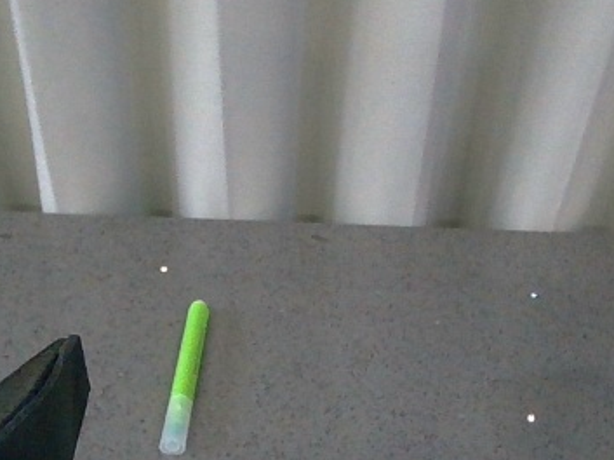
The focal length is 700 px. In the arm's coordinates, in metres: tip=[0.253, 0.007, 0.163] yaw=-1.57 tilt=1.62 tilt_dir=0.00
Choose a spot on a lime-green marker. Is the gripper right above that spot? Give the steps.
Lime-green marker: at (176, 429)
Spot straight below the gripper: below the image
Error right in the image ≈ -0.075 m
Error up in the image ≈ 0.245 m
Image right, in the arm's axes = (cos(yaw), sin(yaw)) = (cos(-1.57), sin(-1.57)) = (0.001, -1.000)
Image up, in the arm's axes = (-sin(yaw), cos(yaw)) = (1.000, 0.001)
Move = error right × image right + error up × image up = -0.075 × (0.001, -1.000) + 0.245 × (1.000, 0.001) = (0.245, 0.075) m
New position = tip + move = (0.253, 0.007) + (0.245, 0.075) = (0.498, 0.082) m
Length of the move = √(0.245² + 0.075²) = 0.256 m
Lined up (within 0.02 m)? 0.256 ≥ 0.02, so no
